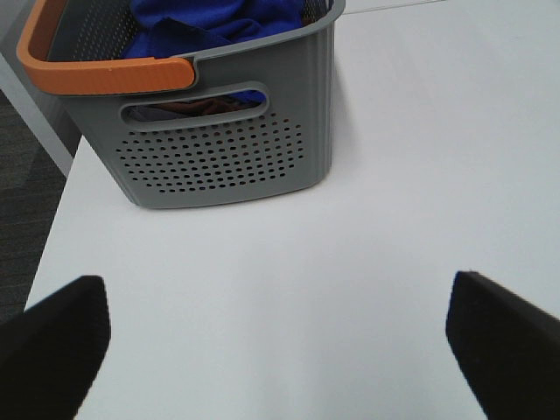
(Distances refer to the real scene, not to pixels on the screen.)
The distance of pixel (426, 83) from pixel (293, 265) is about 30.8cm.
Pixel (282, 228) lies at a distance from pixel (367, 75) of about 26.4cm.
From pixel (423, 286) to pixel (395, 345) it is 6.0cm.
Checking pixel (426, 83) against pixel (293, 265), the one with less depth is pixel (293, 265).
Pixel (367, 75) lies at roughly 57.6cm from the camera.
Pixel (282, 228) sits 43.4cm from the camera.
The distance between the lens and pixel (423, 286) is 37.9cm.
